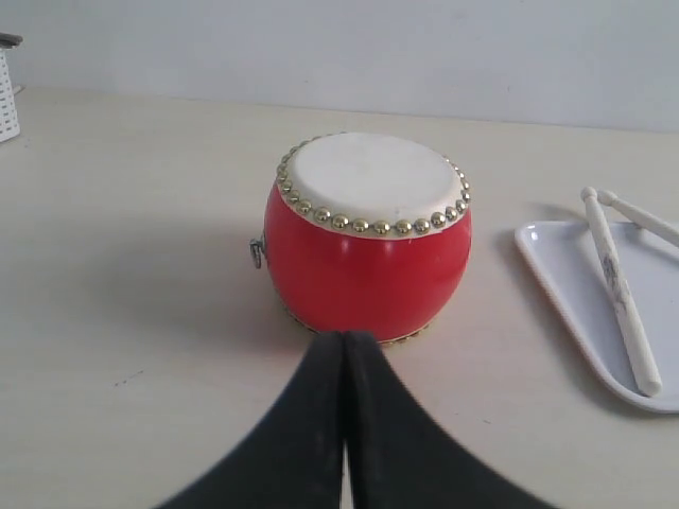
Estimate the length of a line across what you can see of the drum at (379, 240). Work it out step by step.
Actual size ≈ 13.1 cm
Opposite edges: (267, 203), (464, 269)
Size in the image = √((464 - 267)² + (269 - 203)²) = 208 px
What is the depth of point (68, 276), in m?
0.383
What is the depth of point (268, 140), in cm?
58.4
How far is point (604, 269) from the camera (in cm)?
41.7
